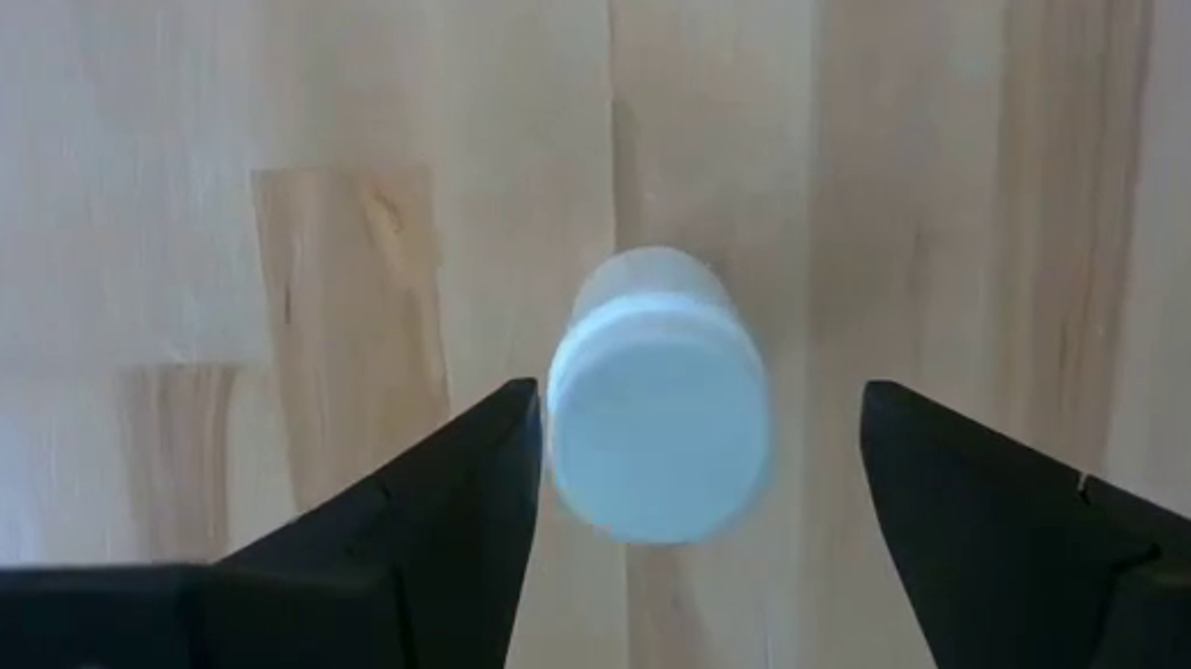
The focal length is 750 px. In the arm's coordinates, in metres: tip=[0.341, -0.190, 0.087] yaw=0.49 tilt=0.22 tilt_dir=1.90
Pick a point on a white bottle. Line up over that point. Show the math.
White bottle: pixel (658, 378)
Where the gripper would land: (696, 387)
Error right in the image ~ -0.006 m
Error up in the image ~ 0.001 m
Image right, in the arm's axes = (cos(yaw), sin(yaw)) = (cos(0.49), sin(0.49)) = (0.882, 0.471)
Image up, in the arm's axes = (-sin(yaw), cos(yaw)) = (-0.471, 0.882)
Move = error right * image right + error up * image up = -0.006 * (0.882, 0.471) + 0.001 * (-0.471, 0.882) = (-0.006, -0.002) m
New position = tip + move = (0.341, -0.190) + (-0.006, -0.002) = (0.335, -0.192) m
Length of the move = sqrt((-0.006)**2 + (-0.002)**2) = 0.006 m
Lined up before moving (within 0.02 m)? 0.006 < 0.02, so yes
